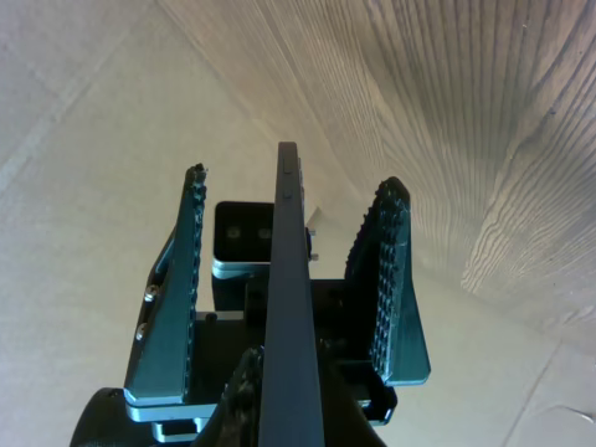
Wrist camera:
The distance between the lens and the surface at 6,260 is 0.44m.
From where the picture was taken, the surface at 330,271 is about 1.02m away.
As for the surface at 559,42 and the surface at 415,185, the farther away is the surface at 415,185.
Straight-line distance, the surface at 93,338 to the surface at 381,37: 0.58m.
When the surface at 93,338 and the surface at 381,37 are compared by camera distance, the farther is the surface at 93,338.
